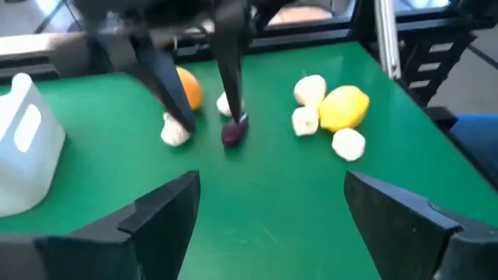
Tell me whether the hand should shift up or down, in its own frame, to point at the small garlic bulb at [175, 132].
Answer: down
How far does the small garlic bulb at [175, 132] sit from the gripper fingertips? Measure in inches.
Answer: 8.2 in
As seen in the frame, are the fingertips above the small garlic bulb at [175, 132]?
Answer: no
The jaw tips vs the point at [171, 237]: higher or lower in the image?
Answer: higher
